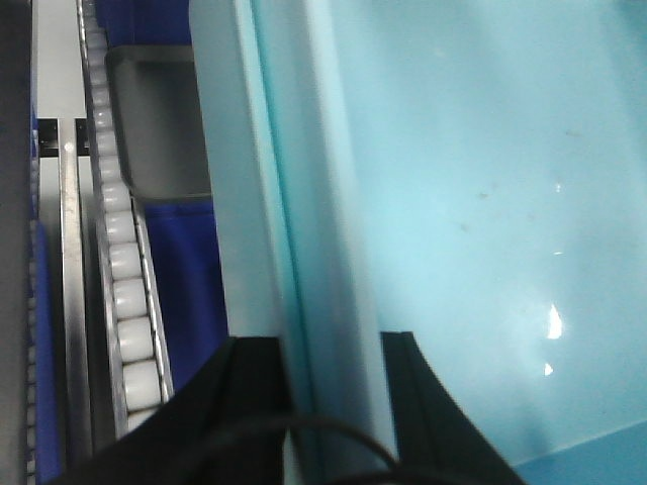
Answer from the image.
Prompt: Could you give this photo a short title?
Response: Close-up of a glossy light-blue container

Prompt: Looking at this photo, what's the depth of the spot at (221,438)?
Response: 76 mm

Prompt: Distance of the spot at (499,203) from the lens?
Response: 196 mm

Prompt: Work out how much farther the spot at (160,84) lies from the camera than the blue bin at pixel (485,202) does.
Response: 370 mm

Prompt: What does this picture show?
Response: A shiny light-blue plastic container fills much of the view, with dark gripper parts at the bottom and a row of white rollers beside a metal rail on the left.

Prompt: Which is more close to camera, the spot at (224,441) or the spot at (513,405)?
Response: the spot at (224,441)

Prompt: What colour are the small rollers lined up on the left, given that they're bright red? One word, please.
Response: White

